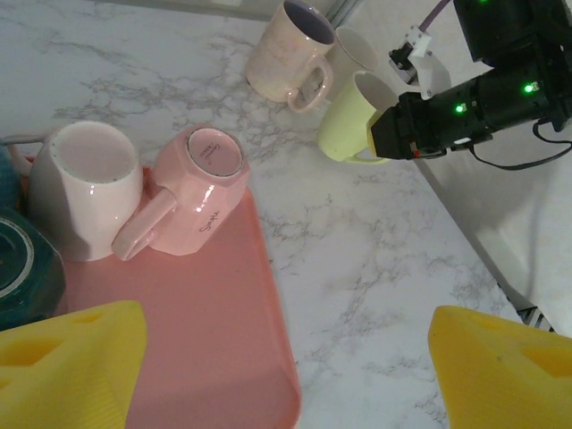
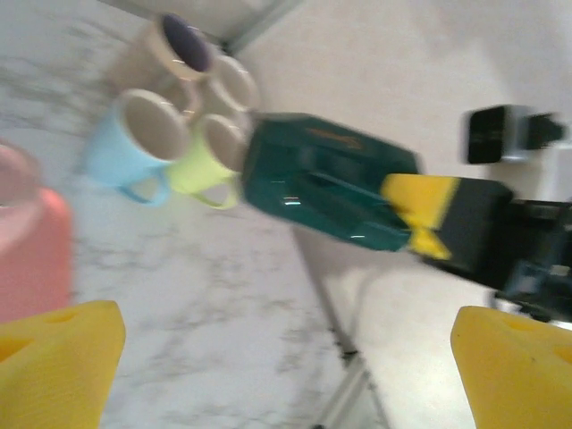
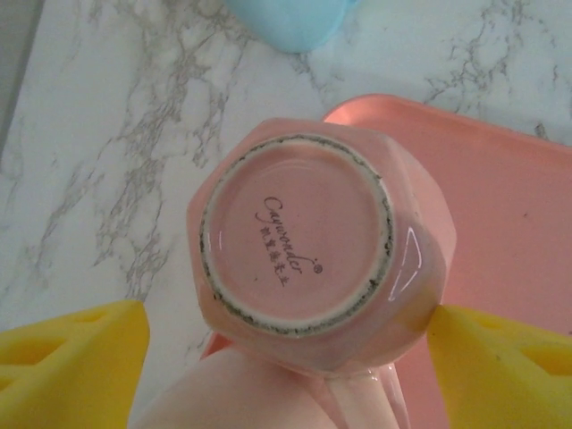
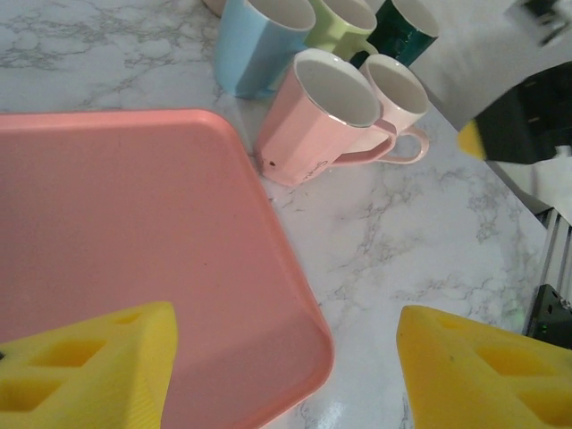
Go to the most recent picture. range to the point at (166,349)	0.09 metres
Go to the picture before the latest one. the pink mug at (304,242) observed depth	0.08 metres
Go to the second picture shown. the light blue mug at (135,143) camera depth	0.34 metres
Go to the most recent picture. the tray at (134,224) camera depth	0.27 metres
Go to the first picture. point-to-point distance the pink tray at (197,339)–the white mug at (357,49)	0.46 metres
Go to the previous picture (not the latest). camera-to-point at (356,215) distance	0.08 metres
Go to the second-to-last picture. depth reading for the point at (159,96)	0.25 metres
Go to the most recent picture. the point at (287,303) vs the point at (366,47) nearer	The point at (287,303)
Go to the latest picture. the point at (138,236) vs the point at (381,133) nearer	The point at (138,236)
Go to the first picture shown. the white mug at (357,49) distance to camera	0.53 metres
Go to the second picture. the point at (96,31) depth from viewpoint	0.48 metres
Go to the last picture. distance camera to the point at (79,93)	0.30 metres
